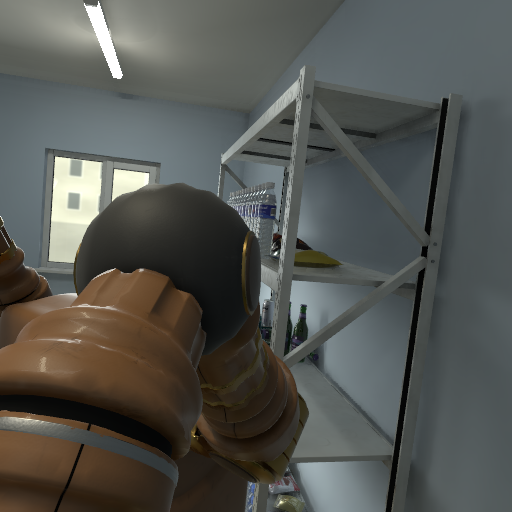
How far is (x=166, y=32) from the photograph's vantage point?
8.121ft

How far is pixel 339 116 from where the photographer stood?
1238mm

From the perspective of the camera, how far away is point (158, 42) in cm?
263.4

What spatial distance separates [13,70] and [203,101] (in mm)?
1633

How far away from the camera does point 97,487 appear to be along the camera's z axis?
4.00 inches

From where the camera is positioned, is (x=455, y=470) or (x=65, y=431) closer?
(x=65, y=431)

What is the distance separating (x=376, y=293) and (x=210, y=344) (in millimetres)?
921

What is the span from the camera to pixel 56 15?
2402 mm

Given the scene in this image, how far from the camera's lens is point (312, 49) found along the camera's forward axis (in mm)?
2344

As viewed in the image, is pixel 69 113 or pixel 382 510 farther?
pixel 69 113

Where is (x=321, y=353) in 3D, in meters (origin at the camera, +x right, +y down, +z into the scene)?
(0.295, 0.439, 1.852)

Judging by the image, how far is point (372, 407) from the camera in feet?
4.556

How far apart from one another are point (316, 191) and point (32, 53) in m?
2.507

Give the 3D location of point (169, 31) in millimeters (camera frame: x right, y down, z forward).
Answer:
(-516, -1340, 2457)

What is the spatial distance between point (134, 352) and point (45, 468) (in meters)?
0.039

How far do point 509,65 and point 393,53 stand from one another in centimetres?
59.2

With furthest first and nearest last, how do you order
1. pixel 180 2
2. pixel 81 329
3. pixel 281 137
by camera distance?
1. pixel 180 2
2. pixel 281 137
3. pixel 81 329

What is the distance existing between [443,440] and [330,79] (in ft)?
5.458

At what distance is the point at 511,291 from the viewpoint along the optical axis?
0.878 meters

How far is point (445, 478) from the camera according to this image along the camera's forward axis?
1.024m

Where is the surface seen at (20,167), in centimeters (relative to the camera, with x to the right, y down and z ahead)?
(-215.4, -80.9, 376.4)

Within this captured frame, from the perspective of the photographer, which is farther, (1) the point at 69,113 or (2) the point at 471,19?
(1) the point at 69,113

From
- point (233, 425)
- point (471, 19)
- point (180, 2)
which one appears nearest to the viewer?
point (233, 425)
